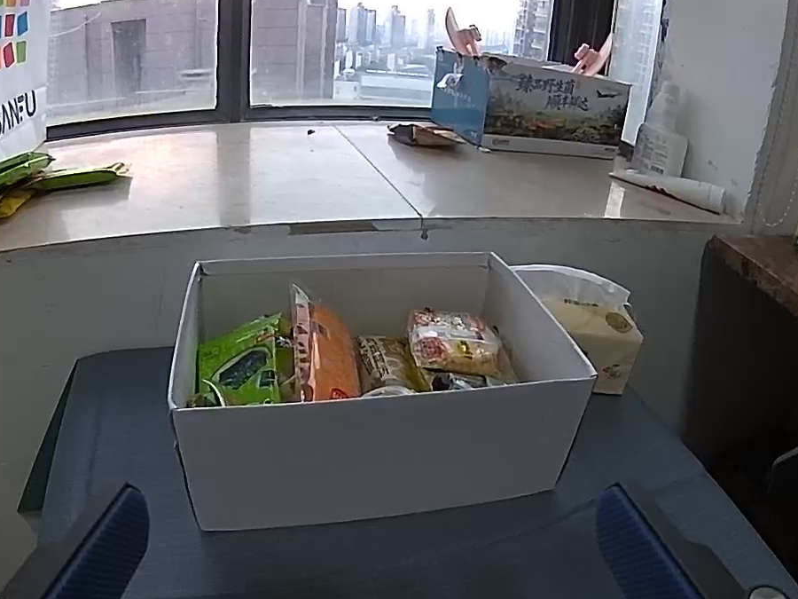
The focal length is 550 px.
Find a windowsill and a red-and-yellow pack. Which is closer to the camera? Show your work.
Windowsill: at (297, 192), depth ≈ 61.3 cm
Red-and-yellow pack: at (457, 338), depth ≈ 45.5 cm
Comparison: 45.5 < 61.3
Answer: red-and-yellow pack
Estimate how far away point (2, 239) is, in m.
0.475
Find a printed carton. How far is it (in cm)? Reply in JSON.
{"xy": [545, 107], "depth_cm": 85.2}
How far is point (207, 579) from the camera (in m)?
0.334
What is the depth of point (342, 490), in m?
0.367
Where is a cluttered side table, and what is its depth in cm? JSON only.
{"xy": [788, 288], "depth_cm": 56.4}
